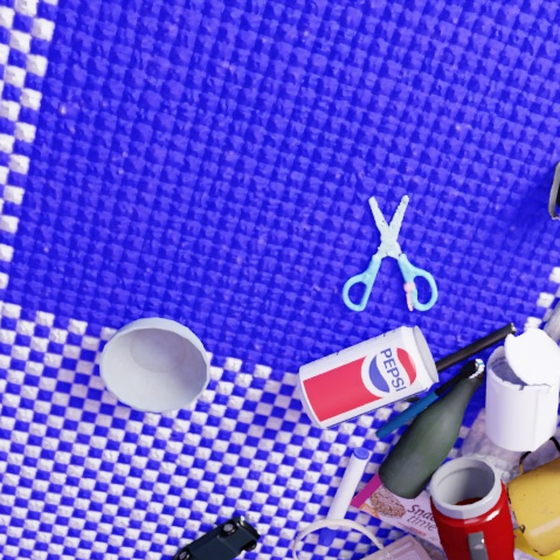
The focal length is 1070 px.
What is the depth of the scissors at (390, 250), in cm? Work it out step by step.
Edges: (408, 195), (408, 309)
Real span parallel to the image plane ≈ 11.1 cm
Apparent span = 309 - 195 = 114 px
Depth = focal length × real span / apparent span = 1070 × 11.1 / 114 = 104.2 cm
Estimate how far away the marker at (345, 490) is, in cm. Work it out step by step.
Edges: (362, 447), (331, 524)
Real span parallel to the image plane ≈ 9.5 cm
Apparent span = √((362 - 331)² + (524 - 447)²) = 83 px
Depth = focal length × real span / apparent span = 1070 × 9.5 / 83 = 122.5 cm
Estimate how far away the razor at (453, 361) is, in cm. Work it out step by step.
Edges: (406, 399), (513, 324)
Real span parallel to the image plane ≈ 13.8 cm
Apparent span = √((513 - 406)² + (399 - 324)²) = 131 px
Depth = focal length × real span / apparent span = 1070 × 13.8 / 131 = 112.7 cm
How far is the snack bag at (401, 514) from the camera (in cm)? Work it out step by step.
Edges: (351, 501), (440, 541)
Real span parallel to the image plane ≈ 11.5 cm
Apparent span = √((440 - 351)² + (541 - 501)²) = 98 px
Depth = focal length × real span / apparent span = 1070 × 11.5 / 98 = 125.6 cm
